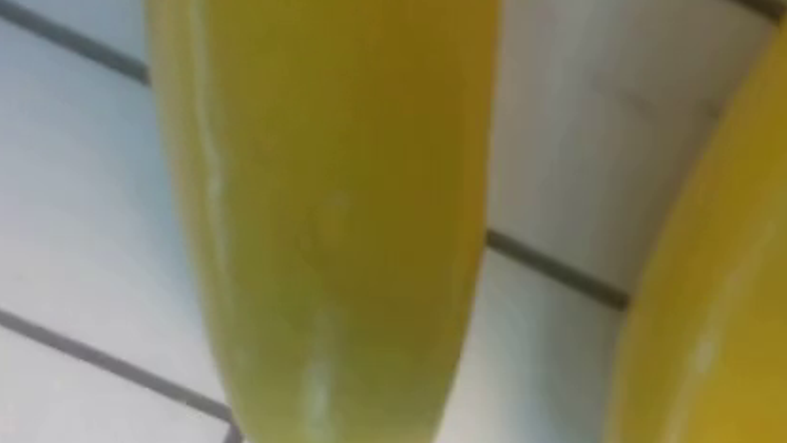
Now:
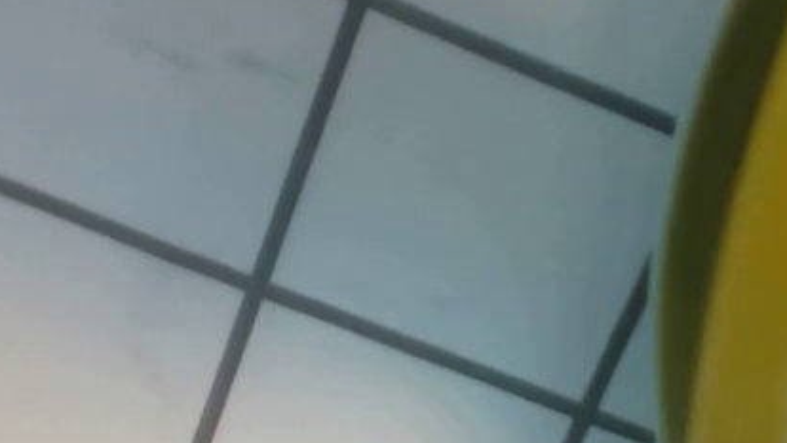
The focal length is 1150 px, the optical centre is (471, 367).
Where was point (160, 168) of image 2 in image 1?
[589, 192]
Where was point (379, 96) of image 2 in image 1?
out of view
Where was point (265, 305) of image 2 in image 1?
hidden
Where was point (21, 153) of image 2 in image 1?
hidden
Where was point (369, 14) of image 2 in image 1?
out of view
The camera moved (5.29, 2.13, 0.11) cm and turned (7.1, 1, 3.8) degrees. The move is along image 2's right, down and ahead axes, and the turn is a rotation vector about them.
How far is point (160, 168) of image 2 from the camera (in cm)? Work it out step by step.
In image 1: (589, 192)
Lens distortion: small
With the camera's turn undone = (589, 192) rotated by (-7.1, -1, -3.8) degrees = (561, 329)
Disparity in x = 561 - 160 = 401 px
Pixels from centre = 561 - 471 = 90 px
Depth = (focal length * move right - pixels from centre * move ahead) / disparity = (1150 * 5.29 - 90 * 0.11) / 401 = (6083.5 - 9.9) / 401 = 6073.6 / 401 = 15.1 cm
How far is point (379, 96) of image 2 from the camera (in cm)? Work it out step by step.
In image 1: out of view, so can't triangulate
Depth ~ 15.0 cm
